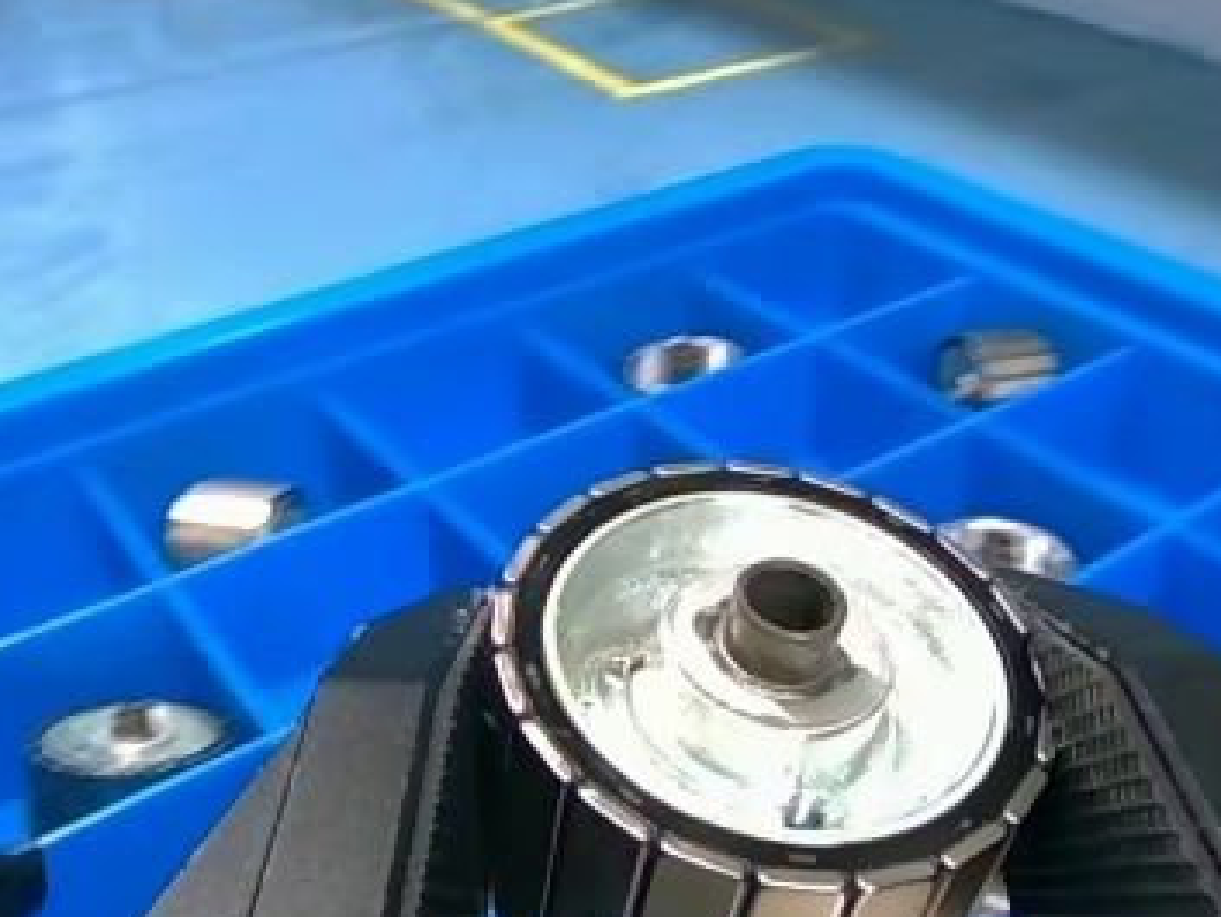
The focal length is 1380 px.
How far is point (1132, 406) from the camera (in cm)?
30.1
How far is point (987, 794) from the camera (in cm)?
8.1
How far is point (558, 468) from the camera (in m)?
0.28
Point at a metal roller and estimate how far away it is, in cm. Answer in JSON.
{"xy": [776, 752], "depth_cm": 8.2}
